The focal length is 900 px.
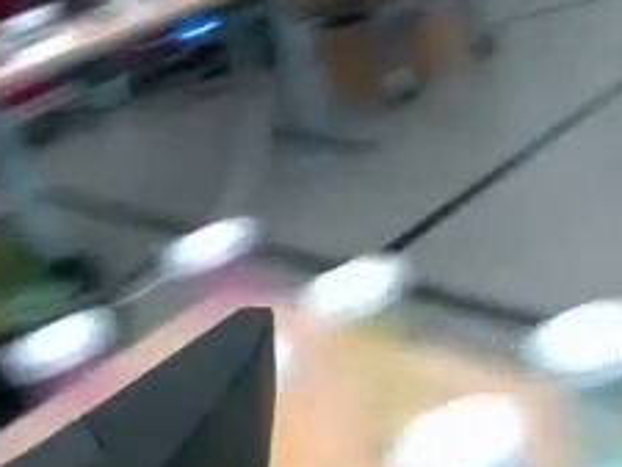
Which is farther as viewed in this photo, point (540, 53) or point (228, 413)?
point (540, 53)

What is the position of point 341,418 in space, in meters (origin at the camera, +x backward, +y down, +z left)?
(-0.330, 0.067, -0.012)

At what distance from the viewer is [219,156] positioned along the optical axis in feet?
12.671

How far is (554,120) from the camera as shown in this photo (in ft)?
10.341

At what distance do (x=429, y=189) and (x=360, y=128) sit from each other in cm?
77.0

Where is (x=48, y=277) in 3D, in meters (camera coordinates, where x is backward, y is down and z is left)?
(-0.751, 0.035, 0.214)

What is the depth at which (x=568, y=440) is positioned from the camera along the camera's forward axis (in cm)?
28.5

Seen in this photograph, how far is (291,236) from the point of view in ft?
9.622

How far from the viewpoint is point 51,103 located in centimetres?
511.8

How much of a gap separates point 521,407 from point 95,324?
15.0 centimetres

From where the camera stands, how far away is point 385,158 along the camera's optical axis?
329.6 centimetres

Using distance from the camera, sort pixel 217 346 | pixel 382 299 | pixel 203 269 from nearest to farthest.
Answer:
pixel 217 346
pixel 382 299
pixel 203 269

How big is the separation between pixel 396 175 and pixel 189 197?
0.881 m

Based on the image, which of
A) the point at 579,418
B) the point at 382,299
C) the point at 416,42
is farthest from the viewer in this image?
the point at 416,42

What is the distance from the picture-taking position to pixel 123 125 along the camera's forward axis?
185.22 inches

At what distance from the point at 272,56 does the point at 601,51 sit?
1.506 m

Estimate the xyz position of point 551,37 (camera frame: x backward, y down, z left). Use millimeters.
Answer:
(-3991, -898, -1103)

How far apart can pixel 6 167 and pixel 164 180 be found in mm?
881

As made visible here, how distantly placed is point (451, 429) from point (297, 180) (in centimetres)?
315.6

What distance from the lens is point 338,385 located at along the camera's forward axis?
1.147 ft

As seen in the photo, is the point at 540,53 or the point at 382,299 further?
the point at 540,53

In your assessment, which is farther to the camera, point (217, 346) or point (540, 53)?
point (540, 53)

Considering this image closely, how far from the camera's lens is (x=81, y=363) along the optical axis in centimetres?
31.3
